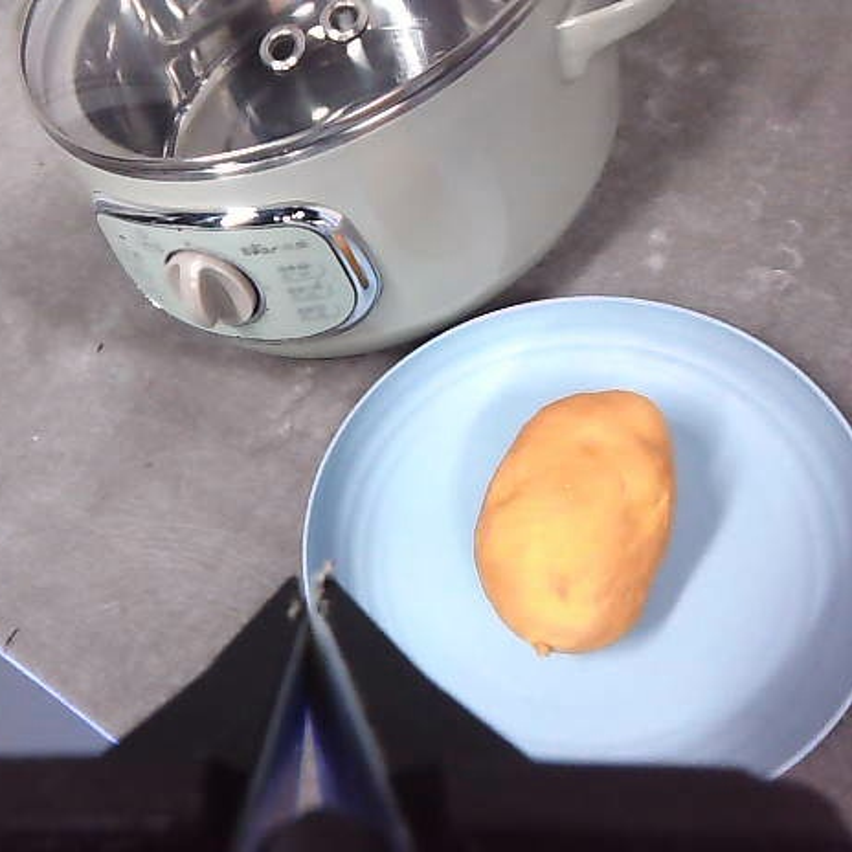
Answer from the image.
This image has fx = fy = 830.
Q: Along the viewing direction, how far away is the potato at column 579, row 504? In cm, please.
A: 26.6 cm.
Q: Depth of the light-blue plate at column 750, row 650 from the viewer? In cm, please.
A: 28.2 cm.
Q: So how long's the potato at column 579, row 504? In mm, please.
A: 92 mm.
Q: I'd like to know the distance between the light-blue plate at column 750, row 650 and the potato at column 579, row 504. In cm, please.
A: 8.2 cm.
